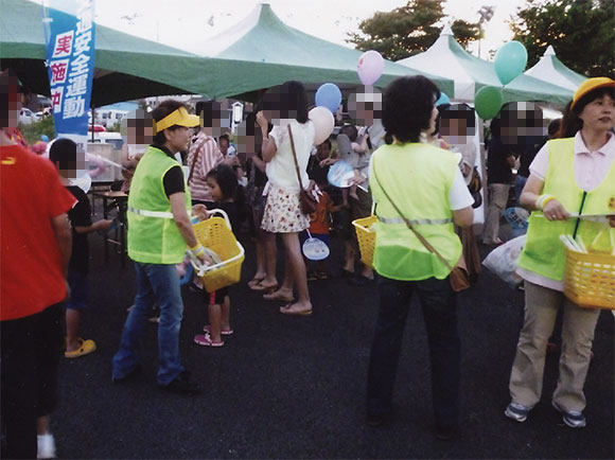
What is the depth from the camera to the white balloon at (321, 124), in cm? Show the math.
Opposite edges: (316, 107), (322, 142)
True span across the line of sight ≈ 34.3 cm
Apparent span = sqrt((322 - 316)^2 + (142 - 107)^2) = 36 px
Focal length ≈ 540 px
Distance = focal length * true span / apparent span = 540 * 34.3 / 36 = 514.5 cm
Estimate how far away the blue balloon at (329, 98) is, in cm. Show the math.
Opposite edges: (332, 83), (332, 113)
True span across the line of sight ≈ 34.2 cm
Apparent span = 113 - 83 = 30 px
Distance = focal length * true span / apparent span = 540 * 34.2 / 30 = 615.6 cm
